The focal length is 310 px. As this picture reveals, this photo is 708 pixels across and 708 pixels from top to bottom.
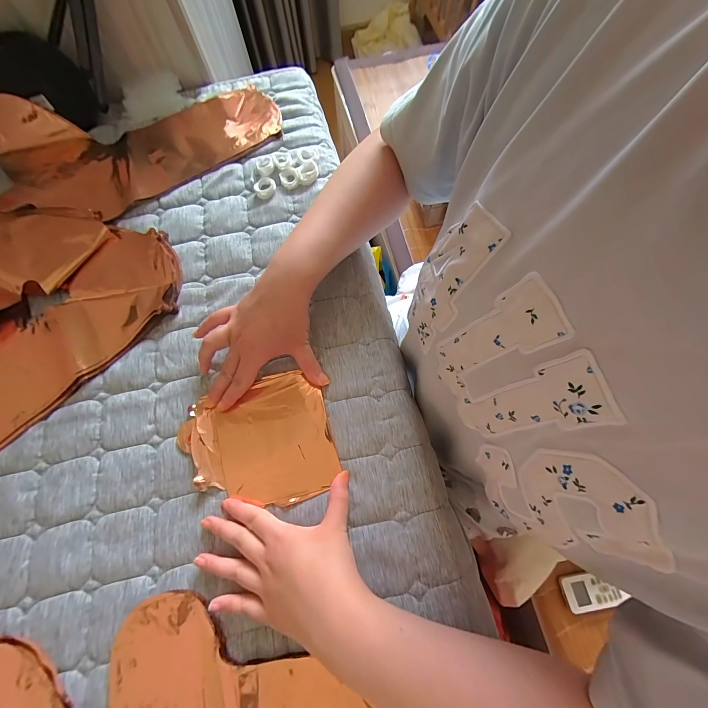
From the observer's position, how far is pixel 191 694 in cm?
28.4

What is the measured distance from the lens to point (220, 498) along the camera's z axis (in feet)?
1.102

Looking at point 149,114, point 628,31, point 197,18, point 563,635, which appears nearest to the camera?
point 628,31

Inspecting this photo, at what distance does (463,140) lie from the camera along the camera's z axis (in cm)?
26.6

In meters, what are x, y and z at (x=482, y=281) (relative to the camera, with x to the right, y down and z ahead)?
(0.097, -0.055, 0.234)

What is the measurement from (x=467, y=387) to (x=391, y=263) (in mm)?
783

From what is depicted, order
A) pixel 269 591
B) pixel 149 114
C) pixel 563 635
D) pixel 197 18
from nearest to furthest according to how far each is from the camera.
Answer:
1. pixel 269 591
2. pixel 149 114
3. pixel 563 635
4. pixel 197 18

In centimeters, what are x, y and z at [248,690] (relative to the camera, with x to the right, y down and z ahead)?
(-9.5, 30.2, 27.9)

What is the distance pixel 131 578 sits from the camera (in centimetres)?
31.6

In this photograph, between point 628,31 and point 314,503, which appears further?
point 314,503

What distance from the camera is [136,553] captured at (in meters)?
0.322

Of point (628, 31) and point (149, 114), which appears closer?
point (628, 31)

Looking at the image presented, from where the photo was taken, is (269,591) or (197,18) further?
(197,18)

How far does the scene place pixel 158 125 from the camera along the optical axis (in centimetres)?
48.4

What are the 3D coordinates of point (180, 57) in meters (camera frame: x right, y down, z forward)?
(-0.278, -0.475, 0.499)

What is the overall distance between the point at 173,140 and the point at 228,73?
456 millimetres

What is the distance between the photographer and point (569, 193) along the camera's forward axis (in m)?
0.177

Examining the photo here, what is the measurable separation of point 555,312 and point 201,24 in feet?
2.919

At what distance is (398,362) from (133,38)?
59.9 centimetres

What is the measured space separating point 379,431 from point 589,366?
0.213 meters

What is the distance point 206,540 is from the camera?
323 mm

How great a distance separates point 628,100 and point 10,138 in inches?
29.05

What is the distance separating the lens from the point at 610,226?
16.2 cm
